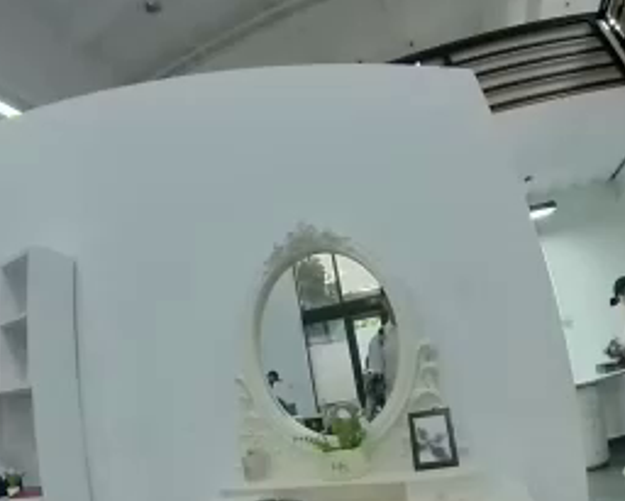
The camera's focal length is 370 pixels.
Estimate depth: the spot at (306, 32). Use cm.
About 522.7 cm

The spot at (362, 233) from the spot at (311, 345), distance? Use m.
About 0.401 m

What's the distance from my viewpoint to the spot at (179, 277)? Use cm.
About 140.6 cm

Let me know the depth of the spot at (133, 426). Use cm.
About 130.4 cm

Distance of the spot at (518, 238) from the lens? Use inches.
About 42.0 in

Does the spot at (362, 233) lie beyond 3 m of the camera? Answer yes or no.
No

